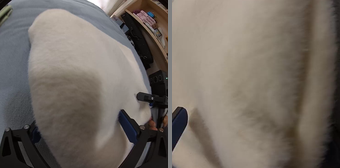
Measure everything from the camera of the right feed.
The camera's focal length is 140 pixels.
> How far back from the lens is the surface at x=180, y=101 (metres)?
Maybe 0.139 meters.
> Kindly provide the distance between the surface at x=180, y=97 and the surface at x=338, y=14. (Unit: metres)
I'd say 0.166 meters.
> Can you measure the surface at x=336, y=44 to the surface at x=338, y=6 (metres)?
Straight line: 0.031 meters.
